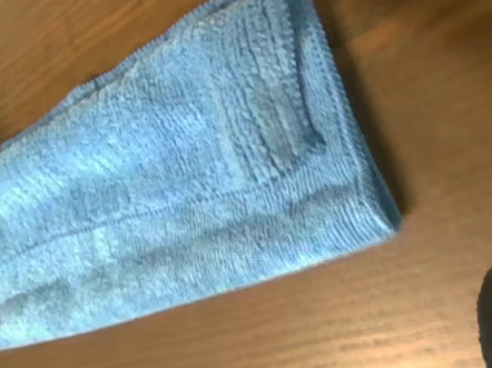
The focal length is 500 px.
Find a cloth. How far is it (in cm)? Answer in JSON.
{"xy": [190, 184], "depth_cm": 20.9}
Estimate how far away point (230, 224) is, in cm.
20.3
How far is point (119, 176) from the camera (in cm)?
23.2
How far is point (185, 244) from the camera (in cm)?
21.5
